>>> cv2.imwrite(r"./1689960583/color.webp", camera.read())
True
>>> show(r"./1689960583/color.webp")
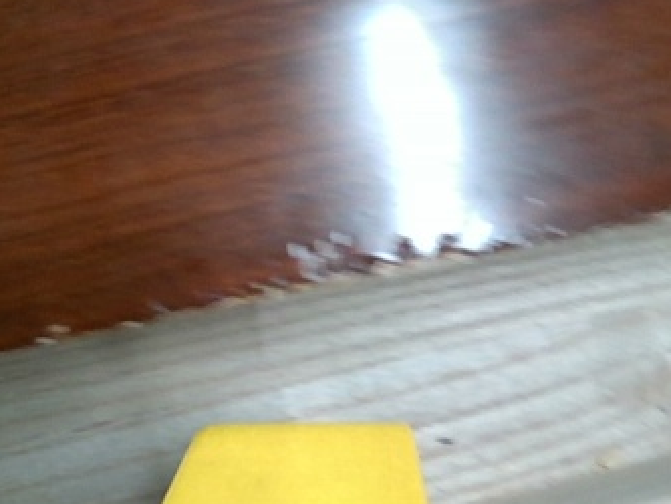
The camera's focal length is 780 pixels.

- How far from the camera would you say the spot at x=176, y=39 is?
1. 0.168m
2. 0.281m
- 1. 0.168m
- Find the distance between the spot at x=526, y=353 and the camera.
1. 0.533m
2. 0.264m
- 2. 0.264m
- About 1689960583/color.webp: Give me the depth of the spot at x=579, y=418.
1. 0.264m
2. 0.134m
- 1. 0.264m
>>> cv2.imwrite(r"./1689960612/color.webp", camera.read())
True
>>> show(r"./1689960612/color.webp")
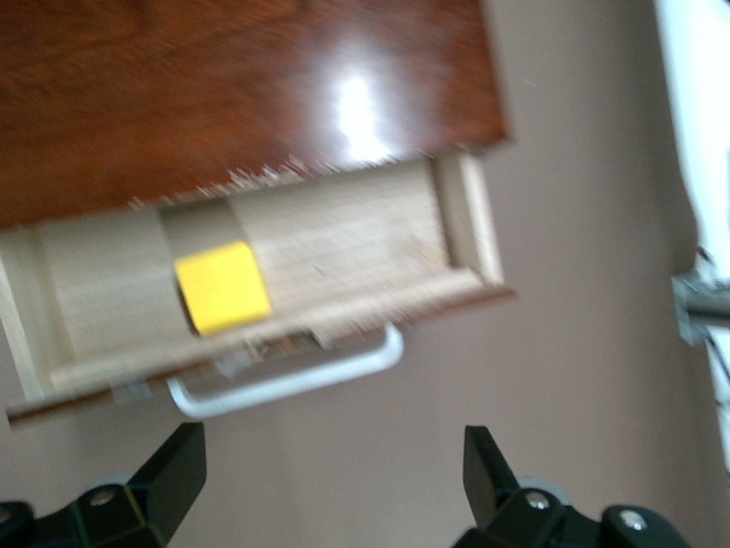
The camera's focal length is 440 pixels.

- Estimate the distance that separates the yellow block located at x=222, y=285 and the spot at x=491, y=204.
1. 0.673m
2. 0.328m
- 2. 0.328m
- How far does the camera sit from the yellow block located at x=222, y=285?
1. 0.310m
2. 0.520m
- 1. 0.310m
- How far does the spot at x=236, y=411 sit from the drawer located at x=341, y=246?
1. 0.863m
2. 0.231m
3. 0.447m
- 2. 0.231m
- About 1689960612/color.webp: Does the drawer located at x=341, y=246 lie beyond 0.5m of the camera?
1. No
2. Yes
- 1. No
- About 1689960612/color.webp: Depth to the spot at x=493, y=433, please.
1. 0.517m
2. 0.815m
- 1. 0.517m
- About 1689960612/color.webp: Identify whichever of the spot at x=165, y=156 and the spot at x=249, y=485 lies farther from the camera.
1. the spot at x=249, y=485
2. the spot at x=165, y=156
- 1. the spot at x=249, y=485
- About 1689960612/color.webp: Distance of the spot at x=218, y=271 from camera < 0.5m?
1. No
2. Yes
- 2. Yes
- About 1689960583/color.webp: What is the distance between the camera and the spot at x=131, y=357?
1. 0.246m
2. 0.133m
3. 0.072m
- 1. 0.246m
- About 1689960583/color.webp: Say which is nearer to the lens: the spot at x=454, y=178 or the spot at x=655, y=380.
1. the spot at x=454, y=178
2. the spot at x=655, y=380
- 1. the spot at x=454, y=178
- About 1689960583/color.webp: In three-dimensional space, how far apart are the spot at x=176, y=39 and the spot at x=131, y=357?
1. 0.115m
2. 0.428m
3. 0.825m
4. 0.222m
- 1. 0.115m
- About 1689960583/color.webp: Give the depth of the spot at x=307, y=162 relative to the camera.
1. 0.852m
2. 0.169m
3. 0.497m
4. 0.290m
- 2. 0.169m
